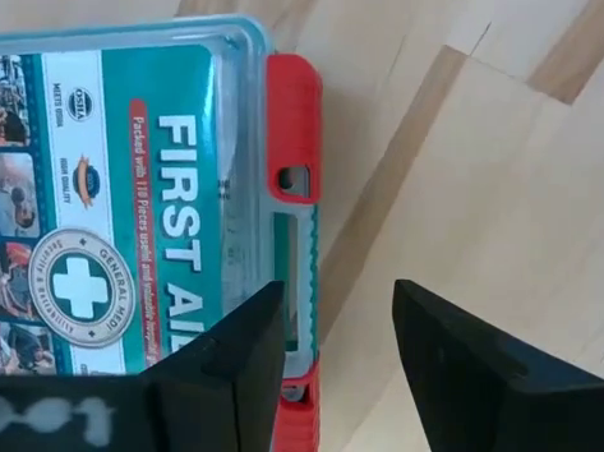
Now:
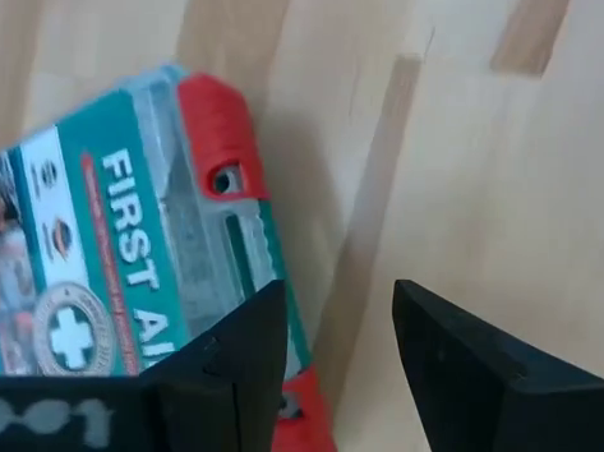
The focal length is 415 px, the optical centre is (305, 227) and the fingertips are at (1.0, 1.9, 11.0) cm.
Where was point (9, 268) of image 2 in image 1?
[4, 190]
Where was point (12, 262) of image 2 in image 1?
[9, 185]
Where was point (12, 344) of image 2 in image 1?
out of view
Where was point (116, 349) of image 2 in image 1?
[137, 313]
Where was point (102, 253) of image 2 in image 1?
[138, 216]
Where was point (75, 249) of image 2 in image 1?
[103, 200]
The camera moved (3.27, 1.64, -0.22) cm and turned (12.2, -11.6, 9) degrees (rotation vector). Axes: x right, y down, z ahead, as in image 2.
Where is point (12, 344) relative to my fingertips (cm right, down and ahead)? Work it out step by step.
Match in image 1: out of view, so can't triangulate
Depth by eye ≈ 13.3 cm
Right of the camera = (x − centre x) × depth / focal length = (12 − 305) × 13.3 / 415 = -9.4 cm
Down from the camera = (y − centre y) × depth / focal length = (344 − 227) × 13.3 / 415 = 3.7 cm
Offset = (right, down, depth) − fingertips = (-9.4, 3.7, 13.3) − (1.0, 1.9, 11.0) = (-10.4, 1.8, 2.3) cm
Between the fingers? no
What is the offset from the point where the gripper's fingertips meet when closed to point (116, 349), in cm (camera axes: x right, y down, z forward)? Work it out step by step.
Match in image 1: (137, 313)
Lens distortion: small
With the camera's turn undone = (137, 313) rotated by (-12.2, 11.6, -9) degrees = (242, 423)
Parallax in x = 242 − 116 = 126 px
Pixels from centre = 242 − 305 = -63 px
Depth = (focal length × move right − pixels from centre × move ahead) / parallax = (415 × 3.27 − (-63) × (-0.22)) / 126 = (1357.05 − 13.86) / 126 = 1343.19 / 126 = 10.7 cm
Right of the camera = (x − centre x) × depth / focal length = (116 − 305) × 10.7 / 415 = -4.9 cm
Down from the camera = (y − centre y) × depth / focal length = (349 − 227) × 10.7 / 415 = 3.1 cm
Offset = (right, down, depth) − fingertips = (-4.9, 3.1, 10.7) − (1.0, 1.9, 11.0) = (-5.9, 1.2, -0.3) cm
Between the fingers? no
